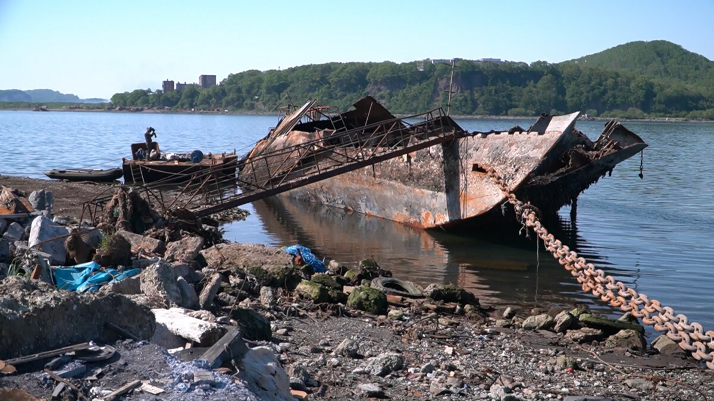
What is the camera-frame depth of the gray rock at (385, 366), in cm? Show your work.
Opposite edges: (367, 371), (402, 356)
Real size parallel to the image plane ≈ 36.5 cm
Size in pixels = √((402 - 367)² + (371 - 356)²) = 38 px
Focal length ≈ 720 px
Distance from the camera = focal length · real size / size in pixels = 720 · 36.5 / 38 = 691.6 cm
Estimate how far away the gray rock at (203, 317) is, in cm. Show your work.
Opposite edges: (187, 312), (216, 320)
Real size parallel to the image plane ≈ 24.5 cm
Size in pixels = √((216 - 187)² + (320 - 312)²) = 30 px
Distance from the camera = focal length · real size / size in pixels = 720 · 24.5 / 30 = 588.0 cm
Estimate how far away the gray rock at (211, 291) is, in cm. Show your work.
Opposite edges: (216, 272), (202, 309)
Real size parallel to the image plane ≈ 43.2 cm
Size in pixels = √((216 - 202)² + (309 - 272)²) = 40 px
Distance from the camera = focal length · real size / size in pixels = 720 · 43.2 / 40 = 777.6 cm
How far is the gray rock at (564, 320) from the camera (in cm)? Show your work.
Opposite edges: (553, 321), (578, 321)
Real size parallel to the image plane ≈ 31.3 cm
Size in pixels = 578 - 553 = 25 px
Distance from the camera = focal length · real size / size in pixels = 720 · 31.3 / 25 = 901.4 cm
